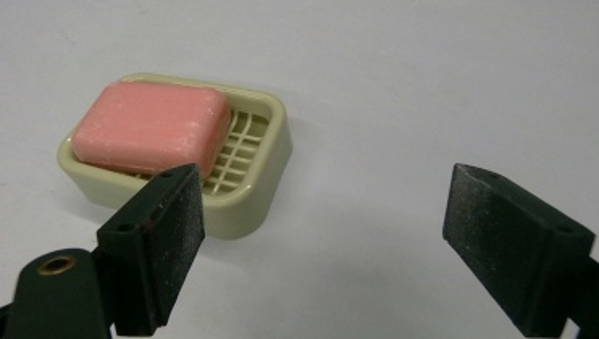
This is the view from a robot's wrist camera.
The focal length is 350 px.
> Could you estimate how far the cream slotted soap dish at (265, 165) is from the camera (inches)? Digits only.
7.3
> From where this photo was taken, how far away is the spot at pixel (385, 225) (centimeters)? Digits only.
19.3
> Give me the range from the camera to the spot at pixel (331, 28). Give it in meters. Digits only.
0.303
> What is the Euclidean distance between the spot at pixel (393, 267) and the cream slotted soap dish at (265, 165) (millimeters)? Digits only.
84
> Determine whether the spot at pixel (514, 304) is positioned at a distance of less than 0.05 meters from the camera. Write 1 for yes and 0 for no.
0
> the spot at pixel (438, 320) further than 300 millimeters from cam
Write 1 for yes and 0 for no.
0
